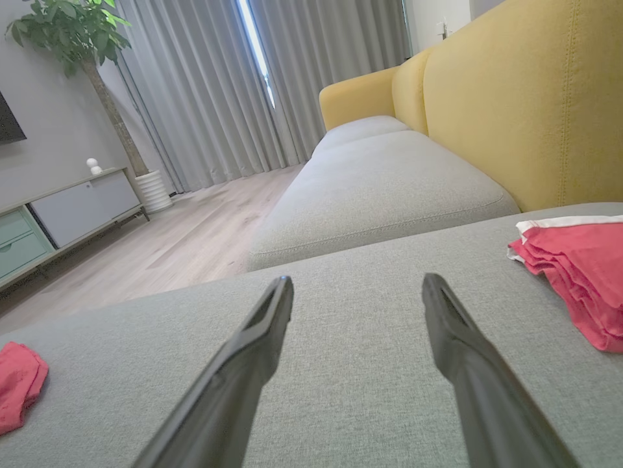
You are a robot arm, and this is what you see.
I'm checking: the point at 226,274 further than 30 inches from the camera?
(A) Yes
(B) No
A
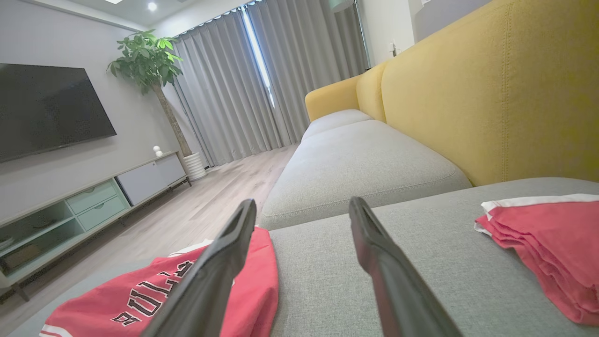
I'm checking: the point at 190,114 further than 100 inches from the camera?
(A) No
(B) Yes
B
